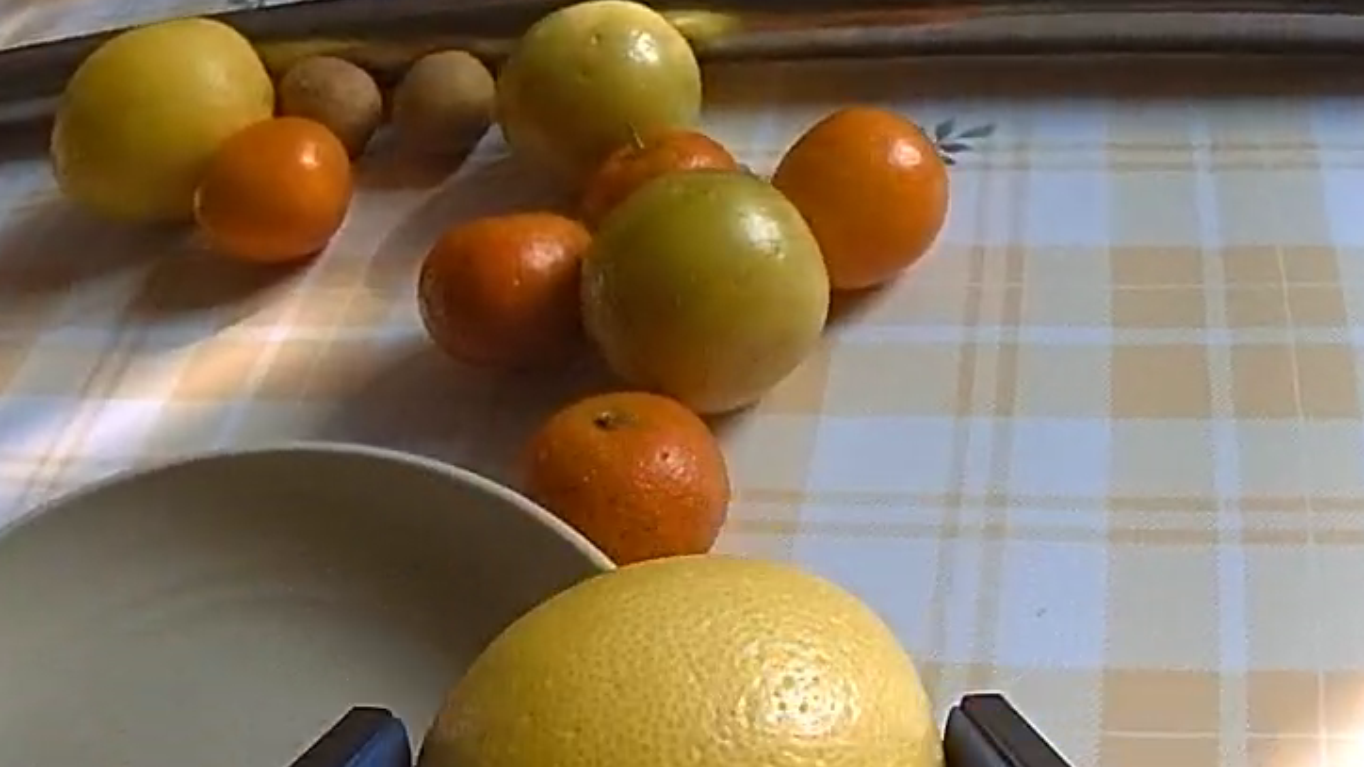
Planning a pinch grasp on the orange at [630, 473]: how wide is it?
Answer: Approx. 35 millimetres.
